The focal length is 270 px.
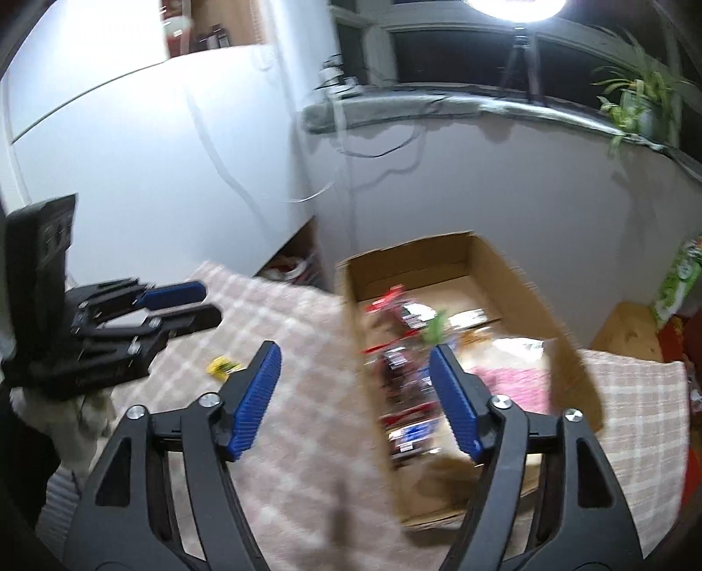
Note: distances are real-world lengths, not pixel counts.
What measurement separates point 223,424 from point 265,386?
0.093ft

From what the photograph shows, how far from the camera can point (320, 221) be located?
31.79 inches

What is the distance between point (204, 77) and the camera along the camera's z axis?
0.35 meters

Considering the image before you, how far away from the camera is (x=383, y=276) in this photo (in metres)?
0.31

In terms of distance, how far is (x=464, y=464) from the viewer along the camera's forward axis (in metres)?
0.13

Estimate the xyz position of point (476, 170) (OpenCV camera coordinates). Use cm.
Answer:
(26.7, -23.2, 50.9)

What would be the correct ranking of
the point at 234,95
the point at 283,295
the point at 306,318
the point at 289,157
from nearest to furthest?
1. the point at 306,318
2. the point at 283,295
3. the point at 234,95
4. the point at 289,157

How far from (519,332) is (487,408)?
204 mm

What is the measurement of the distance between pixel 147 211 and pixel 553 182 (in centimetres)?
77.9

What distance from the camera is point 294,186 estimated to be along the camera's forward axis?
68.5cm

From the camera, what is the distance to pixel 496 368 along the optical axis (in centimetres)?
16.8

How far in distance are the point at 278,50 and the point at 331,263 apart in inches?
26.58

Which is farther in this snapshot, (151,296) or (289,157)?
(289,157)

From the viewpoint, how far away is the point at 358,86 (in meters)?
0.66

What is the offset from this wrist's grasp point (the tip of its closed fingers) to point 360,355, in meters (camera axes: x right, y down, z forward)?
(0.006, 0.029, 0.092)

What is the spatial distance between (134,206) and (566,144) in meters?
0.80

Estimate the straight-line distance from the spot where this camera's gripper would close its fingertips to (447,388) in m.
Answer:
0.05

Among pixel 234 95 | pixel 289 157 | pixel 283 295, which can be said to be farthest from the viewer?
pixel 289 157

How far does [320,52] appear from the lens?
59.9 cm

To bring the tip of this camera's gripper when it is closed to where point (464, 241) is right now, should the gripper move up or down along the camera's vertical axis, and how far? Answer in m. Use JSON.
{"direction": "up", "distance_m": 0.078}

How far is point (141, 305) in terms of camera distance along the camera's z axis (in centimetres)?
15.8

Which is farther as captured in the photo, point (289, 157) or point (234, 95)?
point (289, 157)

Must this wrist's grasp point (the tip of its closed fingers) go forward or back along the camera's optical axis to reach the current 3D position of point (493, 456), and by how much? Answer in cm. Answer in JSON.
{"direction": "back", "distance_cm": 7.7}

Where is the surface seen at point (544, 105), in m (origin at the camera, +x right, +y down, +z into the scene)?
(0.398, -0.356, 0.367)

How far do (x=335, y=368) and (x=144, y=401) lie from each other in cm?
25.8

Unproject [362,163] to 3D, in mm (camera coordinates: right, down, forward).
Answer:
(23, -280, 625)

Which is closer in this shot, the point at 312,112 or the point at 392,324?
the point at 392,324
